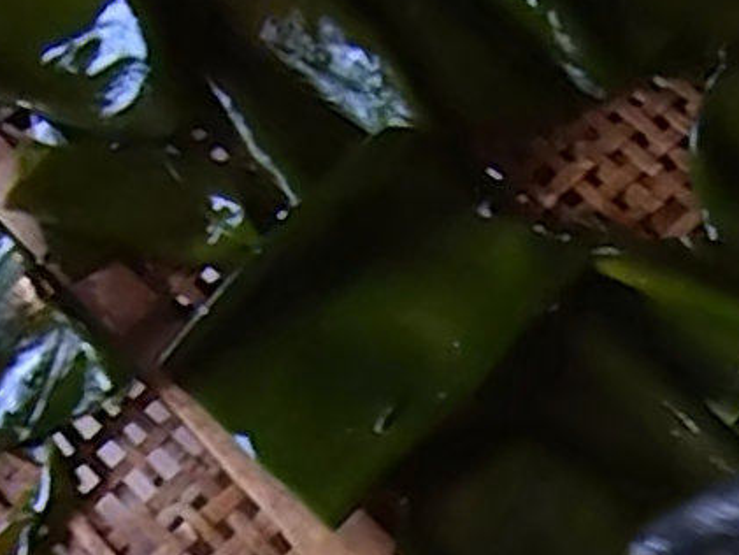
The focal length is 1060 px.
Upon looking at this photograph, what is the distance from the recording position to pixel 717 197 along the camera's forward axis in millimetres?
571

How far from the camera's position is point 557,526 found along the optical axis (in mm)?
499

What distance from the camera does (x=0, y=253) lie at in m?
0.595

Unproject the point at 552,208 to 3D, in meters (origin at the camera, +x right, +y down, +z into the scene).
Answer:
(0.101, -0.038, 0.591)

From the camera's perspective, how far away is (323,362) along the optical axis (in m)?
0.539

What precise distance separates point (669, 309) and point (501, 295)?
0.085m

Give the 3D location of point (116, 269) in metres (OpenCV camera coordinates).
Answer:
(-0.136, -0.004, 0.574)

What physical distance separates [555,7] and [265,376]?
0.878 feet

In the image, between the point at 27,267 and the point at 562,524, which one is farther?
the point at 27,267

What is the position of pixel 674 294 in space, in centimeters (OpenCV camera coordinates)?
(15.3, 0.9, 53.2)

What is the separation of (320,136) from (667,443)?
25.1 cm

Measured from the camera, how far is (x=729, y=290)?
533 millimetres

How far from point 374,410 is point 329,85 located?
0.662 ft

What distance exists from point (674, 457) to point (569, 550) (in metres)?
0.077

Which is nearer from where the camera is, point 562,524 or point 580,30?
point 562,524

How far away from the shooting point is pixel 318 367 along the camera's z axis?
53.8cm

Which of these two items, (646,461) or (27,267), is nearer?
(646,461)

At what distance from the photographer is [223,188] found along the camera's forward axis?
0.574 metres

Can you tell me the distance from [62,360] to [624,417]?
0.286 meters

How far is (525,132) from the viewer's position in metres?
0.610

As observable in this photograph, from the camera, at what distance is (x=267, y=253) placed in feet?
1.849
